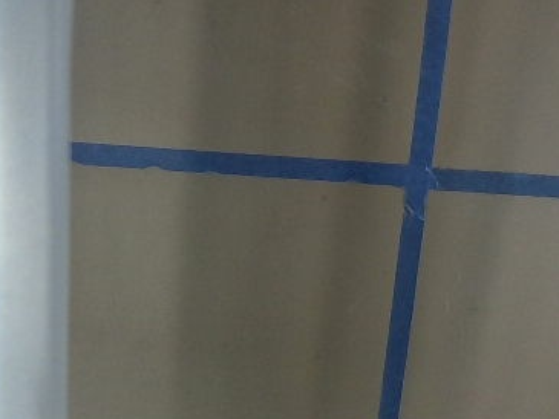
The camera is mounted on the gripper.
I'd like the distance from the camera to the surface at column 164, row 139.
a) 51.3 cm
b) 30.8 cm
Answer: b)
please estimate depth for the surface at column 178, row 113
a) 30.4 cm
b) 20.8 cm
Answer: a)
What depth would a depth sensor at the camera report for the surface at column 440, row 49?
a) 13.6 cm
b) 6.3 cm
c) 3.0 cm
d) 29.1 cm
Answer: d)
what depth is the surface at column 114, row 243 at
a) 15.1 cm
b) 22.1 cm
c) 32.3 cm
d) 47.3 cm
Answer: c)
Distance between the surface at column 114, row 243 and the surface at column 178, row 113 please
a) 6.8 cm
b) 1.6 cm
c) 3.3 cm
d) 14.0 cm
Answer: a)
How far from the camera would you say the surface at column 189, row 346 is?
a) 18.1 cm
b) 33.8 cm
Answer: b)
